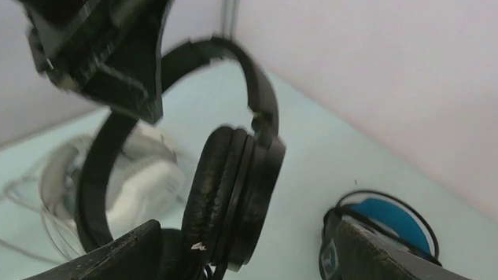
Question: Which object has less sideways clearance from the picture's left border, the white headphones @ (x=145, y=184) or the small all-black on-ear headphones @ (x=241, y=160)? Format: JSON
Answer: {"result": "the white headphones"}

Question: To slide the small all-black on-ear headphones @ (x=241, y=160) until it touches the white headphones @ (x=145, y=184), which way, right or left, must the small all-black on-ear headphones @ (x=241, y=160) be pushed as seen in the image? Format: JSON
Answer: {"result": "left"}

Question: When rendering a z-buffer whose values increase with distance from the camera, which has the larger value, the small all-black on-ear headphones @ (x=241, y=160) or the white headphones @ (x=145, y=184)? Format: JSON
Answer: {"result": "the white headphones"}

